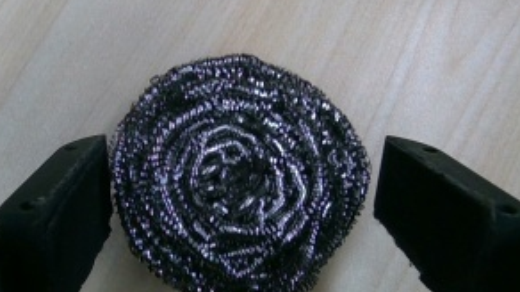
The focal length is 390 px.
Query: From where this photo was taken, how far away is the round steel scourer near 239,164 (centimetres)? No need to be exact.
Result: The depth of the round steel scourer near 239,164 is 8 cm.
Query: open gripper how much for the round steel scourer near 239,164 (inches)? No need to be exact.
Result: The estimated width of the round steel scourer near 239,164 is 2 in.
